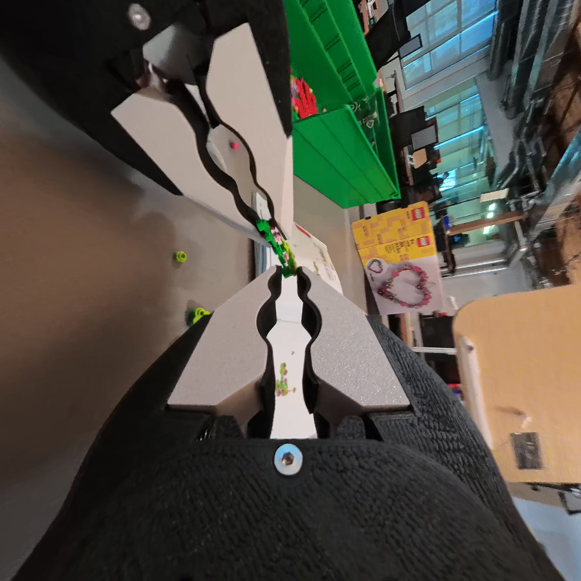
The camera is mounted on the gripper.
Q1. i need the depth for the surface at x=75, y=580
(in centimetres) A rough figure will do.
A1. Close to 4 cm.

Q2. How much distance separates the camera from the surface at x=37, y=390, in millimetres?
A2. 102 mm.

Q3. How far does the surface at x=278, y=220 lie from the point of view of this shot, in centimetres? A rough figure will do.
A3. Roughly 15 cm.

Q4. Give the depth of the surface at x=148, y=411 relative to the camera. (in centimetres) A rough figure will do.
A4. Roughly 6 cm from the viewpoint.

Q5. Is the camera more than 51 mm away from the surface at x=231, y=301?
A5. yep

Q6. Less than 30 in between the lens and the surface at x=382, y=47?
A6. nope

